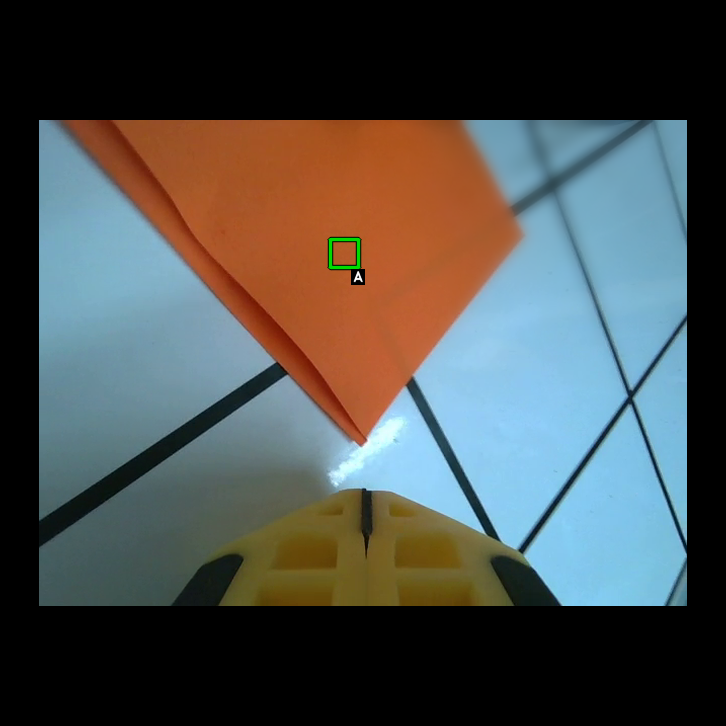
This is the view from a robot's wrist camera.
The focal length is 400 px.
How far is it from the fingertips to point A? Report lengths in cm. Straight-line range from the fingertips to point A: 6.5 cm.
